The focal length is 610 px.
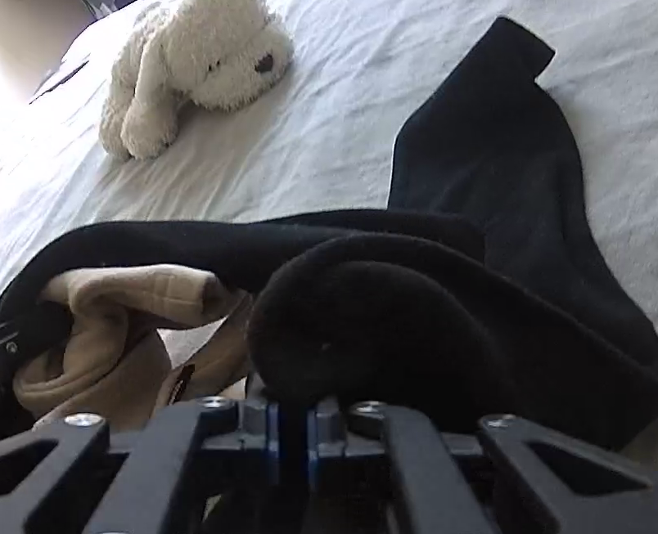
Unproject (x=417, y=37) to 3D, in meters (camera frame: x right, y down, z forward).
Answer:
(0.070, -0.175, 0.440)

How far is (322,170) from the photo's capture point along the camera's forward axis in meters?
0.387

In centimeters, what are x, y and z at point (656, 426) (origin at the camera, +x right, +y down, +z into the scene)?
(9.9, 4.9, 16.1)

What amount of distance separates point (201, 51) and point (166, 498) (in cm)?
51.1

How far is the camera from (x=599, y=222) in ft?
0.771

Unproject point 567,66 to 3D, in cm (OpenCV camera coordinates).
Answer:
(13.7, -11.1, 31.5)

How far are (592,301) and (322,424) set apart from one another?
5.55 inches

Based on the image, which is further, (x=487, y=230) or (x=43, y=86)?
(x=43, y=86)

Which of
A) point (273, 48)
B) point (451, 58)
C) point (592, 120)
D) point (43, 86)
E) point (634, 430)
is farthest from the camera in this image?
point (43, 86)

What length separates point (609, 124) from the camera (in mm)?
267

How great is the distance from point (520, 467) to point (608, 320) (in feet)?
0.456

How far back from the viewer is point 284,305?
137mm

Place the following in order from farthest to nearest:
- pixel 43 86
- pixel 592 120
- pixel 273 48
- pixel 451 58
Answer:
pixel 43 86
pixel 273 48
pixel 451 58
pixel 592 120

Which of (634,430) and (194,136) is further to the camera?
(194,136)

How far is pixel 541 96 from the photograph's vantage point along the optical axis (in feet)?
0.950

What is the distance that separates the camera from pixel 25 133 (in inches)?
48.92

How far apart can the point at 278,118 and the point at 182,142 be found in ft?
0.438

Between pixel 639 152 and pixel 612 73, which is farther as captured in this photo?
pixel 612 73

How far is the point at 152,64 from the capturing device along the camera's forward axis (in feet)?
1.731

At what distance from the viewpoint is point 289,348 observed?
13.6 centimetres

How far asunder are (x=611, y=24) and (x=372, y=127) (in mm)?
168

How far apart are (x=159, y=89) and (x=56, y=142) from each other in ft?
1.719

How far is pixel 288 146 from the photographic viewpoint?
437 mm
